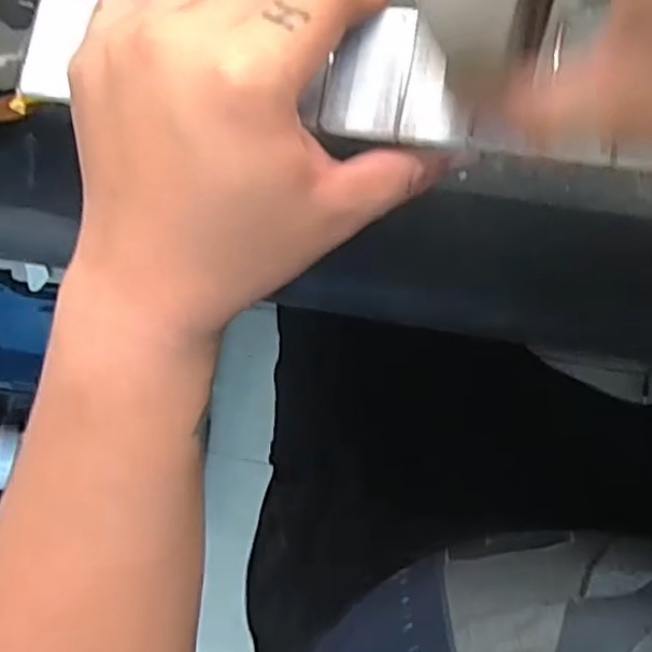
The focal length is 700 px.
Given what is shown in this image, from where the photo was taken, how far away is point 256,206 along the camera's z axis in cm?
23.0

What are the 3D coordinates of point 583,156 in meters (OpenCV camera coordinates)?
(0.088, -0.058, 0.222)

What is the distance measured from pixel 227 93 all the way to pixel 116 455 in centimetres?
13.4

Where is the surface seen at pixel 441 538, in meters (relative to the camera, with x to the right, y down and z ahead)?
(0.096, 0.165, 0.558)

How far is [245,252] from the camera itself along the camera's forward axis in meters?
0.239

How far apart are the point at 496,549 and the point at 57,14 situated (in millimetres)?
344

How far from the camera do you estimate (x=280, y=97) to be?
0.213 metres

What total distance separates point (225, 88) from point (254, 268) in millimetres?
63

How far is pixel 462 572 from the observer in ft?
1.239

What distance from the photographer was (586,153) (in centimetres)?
22.1

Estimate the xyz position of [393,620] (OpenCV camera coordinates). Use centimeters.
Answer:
(3.8, 15.0, 36.9)

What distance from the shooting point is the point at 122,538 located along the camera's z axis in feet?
0.896

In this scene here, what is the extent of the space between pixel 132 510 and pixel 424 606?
0.172 m

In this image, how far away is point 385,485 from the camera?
0.565 metres

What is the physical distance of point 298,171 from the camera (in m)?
0.230

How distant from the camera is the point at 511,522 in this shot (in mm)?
553
